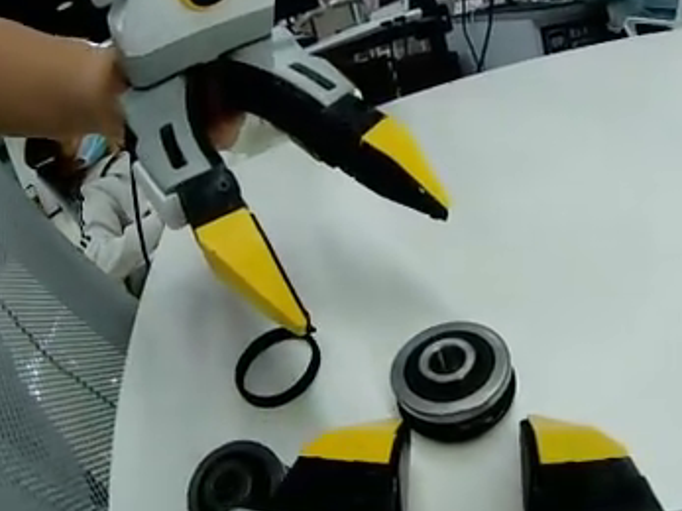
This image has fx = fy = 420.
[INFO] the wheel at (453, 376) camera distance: 12.9cm
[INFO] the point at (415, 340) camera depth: 15.2cm
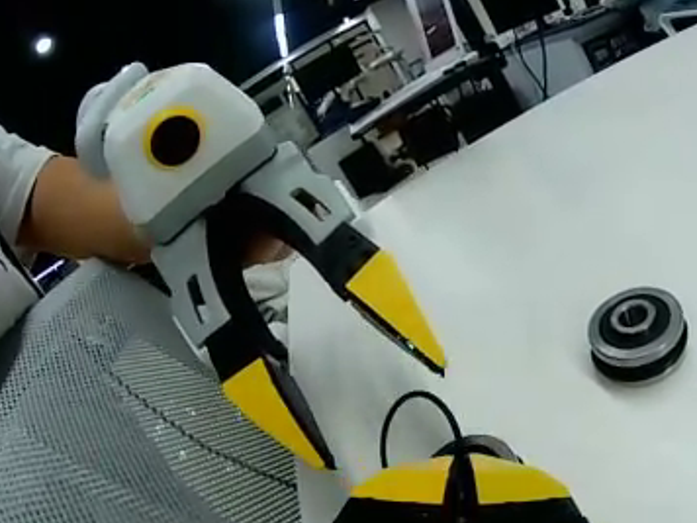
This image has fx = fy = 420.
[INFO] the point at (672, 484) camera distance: 8.9cm
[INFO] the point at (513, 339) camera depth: 20.2cm
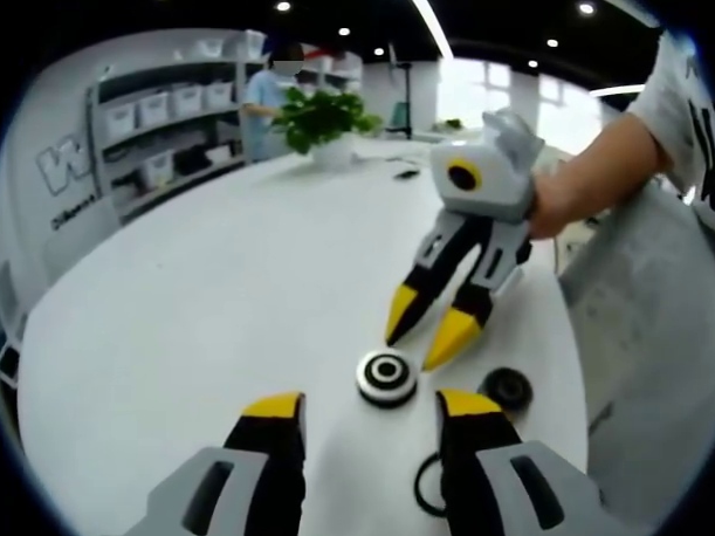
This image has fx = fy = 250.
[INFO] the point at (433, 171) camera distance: 17.8cm
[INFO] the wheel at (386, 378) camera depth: 15.2cm
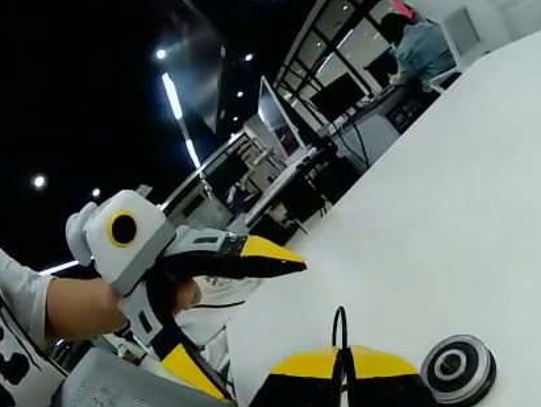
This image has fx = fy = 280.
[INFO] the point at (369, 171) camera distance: 60.5cm
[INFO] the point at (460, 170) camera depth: 29.0cm
